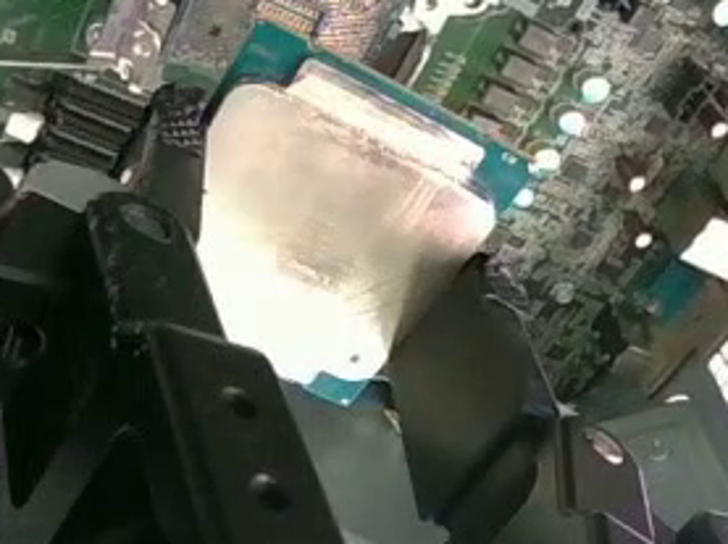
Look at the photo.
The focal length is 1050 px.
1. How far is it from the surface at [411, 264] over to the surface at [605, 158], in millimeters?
Roughly 207 mm
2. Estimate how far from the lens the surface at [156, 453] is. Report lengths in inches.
Roughly 3.2 in
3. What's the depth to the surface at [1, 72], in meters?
Roughly 0.308 m
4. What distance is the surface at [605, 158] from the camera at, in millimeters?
Roughly 340 mm
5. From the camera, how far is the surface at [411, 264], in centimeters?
Roughly 14.8 cm
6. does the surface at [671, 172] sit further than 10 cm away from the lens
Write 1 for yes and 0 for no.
1
